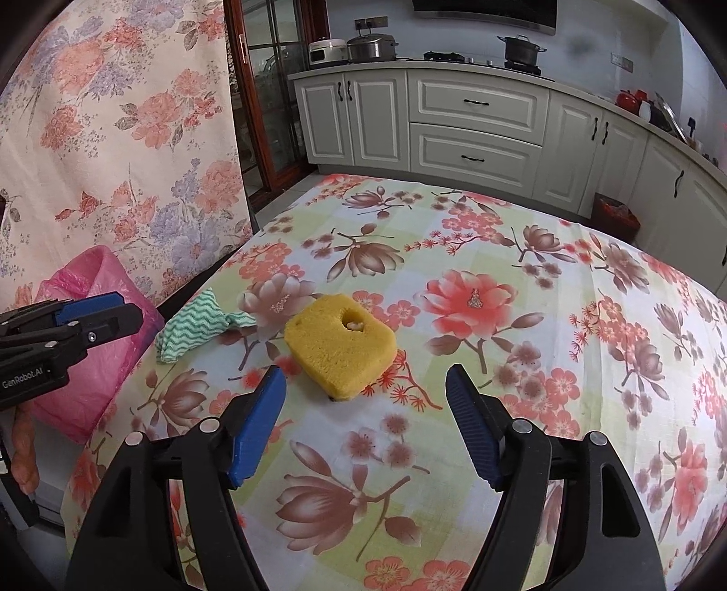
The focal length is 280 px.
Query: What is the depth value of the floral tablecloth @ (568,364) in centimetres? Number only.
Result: 16.6
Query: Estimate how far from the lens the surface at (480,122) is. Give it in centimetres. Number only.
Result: 112.9
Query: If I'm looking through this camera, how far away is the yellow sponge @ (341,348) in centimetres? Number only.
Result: 16.3
